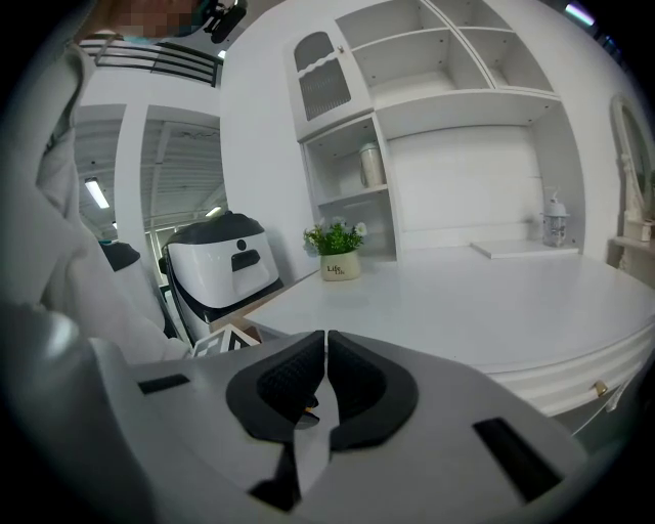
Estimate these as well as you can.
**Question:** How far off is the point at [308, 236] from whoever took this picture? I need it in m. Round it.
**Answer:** about 0.45 m

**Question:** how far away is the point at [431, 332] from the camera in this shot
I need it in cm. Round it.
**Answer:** about 17 cm

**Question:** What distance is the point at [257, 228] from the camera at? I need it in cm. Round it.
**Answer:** about 79 cm

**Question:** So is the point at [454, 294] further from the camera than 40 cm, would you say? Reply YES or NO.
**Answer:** NO

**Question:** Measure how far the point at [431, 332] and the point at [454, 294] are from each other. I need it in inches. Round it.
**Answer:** about 5 in

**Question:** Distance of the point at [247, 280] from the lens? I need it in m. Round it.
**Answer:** about 0.69 m

